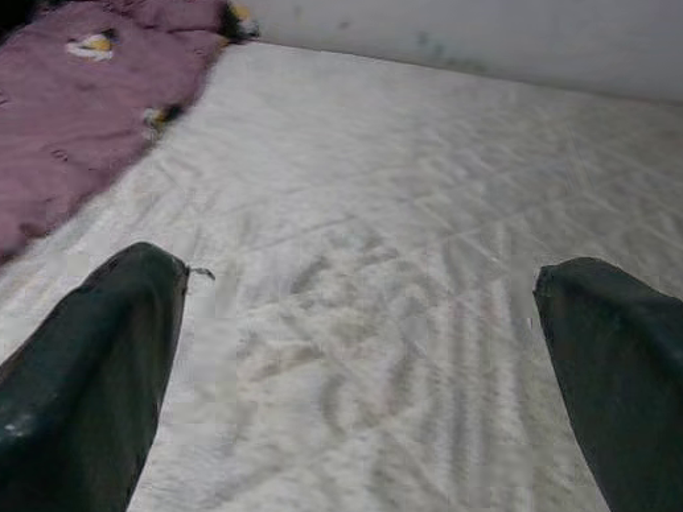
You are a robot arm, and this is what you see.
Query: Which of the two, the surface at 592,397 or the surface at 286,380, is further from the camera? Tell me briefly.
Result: The farther one is the surface at 286,380.
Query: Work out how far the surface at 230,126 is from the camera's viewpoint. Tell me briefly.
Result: I'd estimate 0.942 m.
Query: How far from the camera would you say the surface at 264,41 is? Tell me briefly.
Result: The surface at 264,41 sits about 1.297 m away.
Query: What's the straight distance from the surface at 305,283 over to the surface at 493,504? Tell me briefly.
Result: Estimated: 0.308 m.
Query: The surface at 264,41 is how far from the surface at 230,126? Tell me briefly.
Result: My estimate is 0.460 m.
